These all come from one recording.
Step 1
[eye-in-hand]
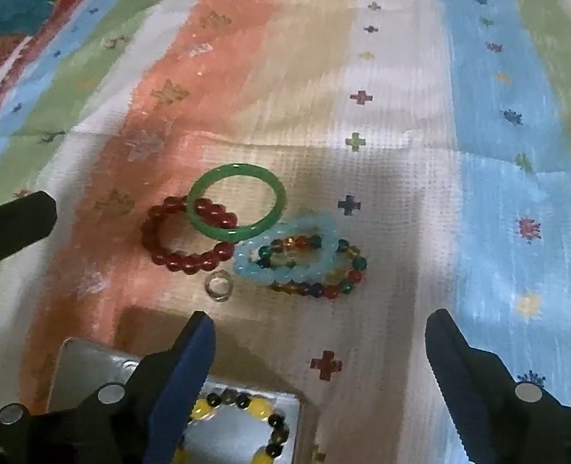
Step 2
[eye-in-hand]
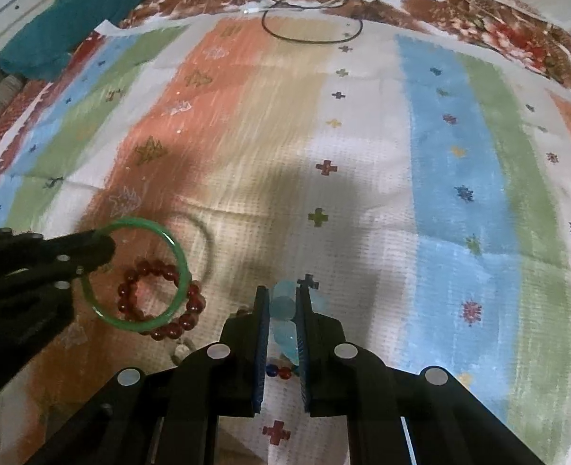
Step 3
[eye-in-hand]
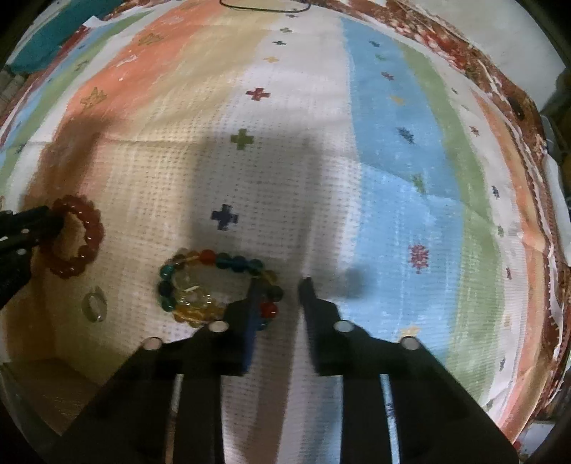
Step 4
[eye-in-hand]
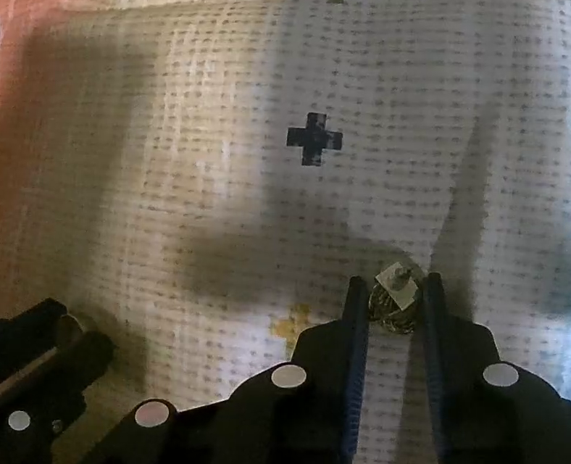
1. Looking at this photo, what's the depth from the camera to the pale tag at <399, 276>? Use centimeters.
11.8
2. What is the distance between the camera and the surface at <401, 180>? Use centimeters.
12.2
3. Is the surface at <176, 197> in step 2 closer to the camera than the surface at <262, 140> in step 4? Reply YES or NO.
NO
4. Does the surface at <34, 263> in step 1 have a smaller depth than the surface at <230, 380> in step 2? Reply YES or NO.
NO
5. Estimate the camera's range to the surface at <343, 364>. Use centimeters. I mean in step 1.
22.4
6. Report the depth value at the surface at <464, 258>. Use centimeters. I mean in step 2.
21.5
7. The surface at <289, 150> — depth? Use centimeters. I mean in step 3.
14.3
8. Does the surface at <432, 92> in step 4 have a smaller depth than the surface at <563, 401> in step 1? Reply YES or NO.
YES
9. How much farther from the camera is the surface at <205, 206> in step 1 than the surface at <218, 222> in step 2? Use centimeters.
4.3
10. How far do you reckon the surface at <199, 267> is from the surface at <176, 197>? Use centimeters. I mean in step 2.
7.5
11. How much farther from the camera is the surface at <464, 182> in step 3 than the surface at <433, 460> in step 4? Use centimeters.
6.3
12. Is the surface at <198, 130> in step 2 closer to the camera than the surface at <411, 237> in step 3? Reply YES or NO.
NO
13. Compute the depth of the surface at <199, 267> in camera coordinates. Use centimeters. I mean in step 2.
22.9
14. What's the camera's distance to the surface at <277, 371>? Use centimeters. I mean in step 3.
10.8
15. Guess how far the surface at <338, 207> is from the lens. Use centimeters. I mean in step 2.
24.4
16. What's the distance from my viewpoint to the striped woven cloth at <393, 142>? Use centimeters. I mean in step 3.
16.3
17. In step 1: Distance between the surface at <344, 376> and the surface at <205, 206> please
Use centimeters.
16.1
